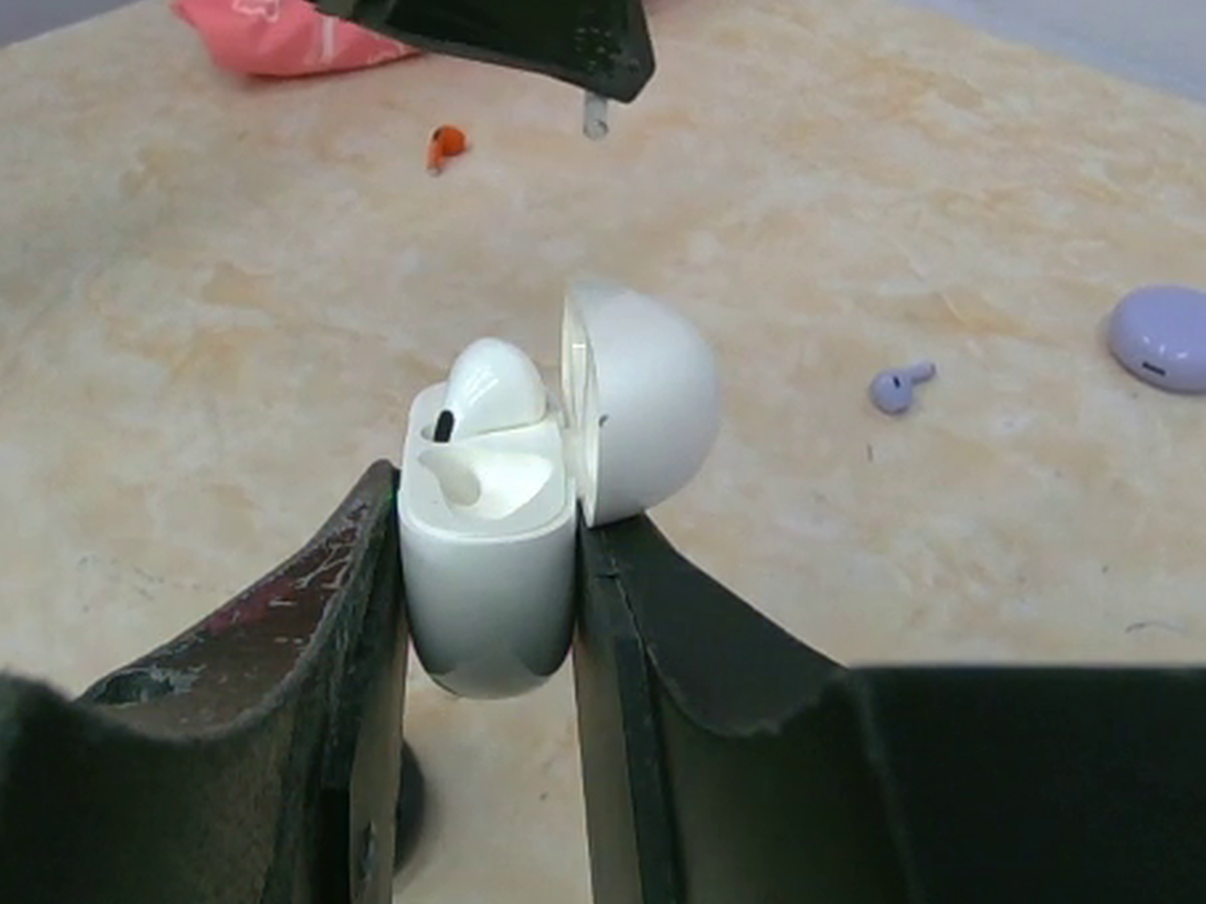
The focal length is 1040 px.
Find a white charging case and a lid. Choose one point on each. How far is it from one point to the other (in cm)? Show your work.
White charging case: pixel (496, 497), depth ≈ 11.7 cm
Lid: pixel (640, 369), depth ≈ 11.2 cm
Difference in the image plane ≈ 2.1 cm
Depth difference = 11.7 − 11.2 = 0.5 cm
Straight-line distance = √(difference in the image plane² + depth difference²) = √(2.1² + 0.5²) = 2.2 cm
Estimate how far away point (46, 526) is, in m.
0.368
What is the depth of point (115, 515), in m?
0.371
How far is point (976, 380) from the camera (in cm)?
40.5
